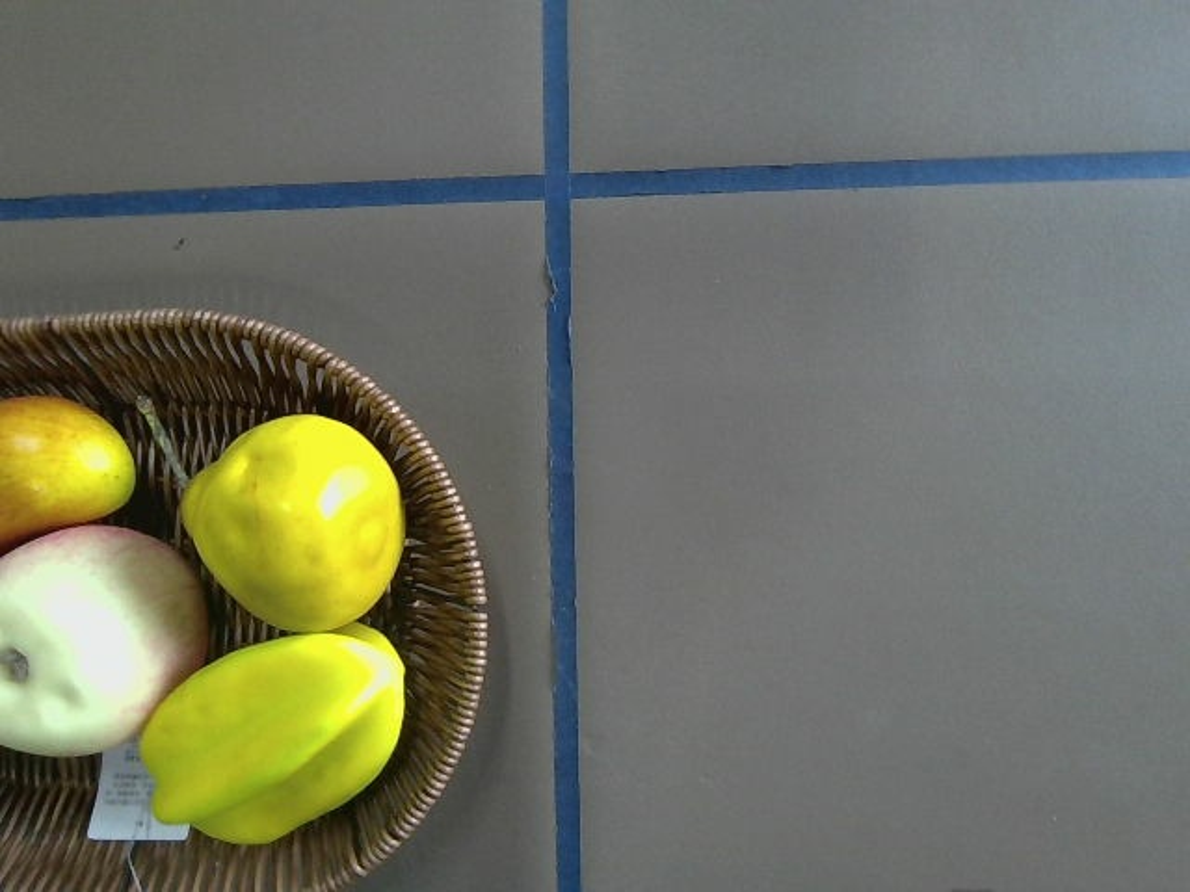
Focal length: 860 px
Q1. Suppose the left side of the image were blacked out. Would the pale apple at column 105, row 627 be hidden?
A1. yes

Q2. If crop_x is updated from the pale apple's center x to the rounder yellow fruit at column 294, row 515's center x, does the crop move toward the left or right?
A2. right

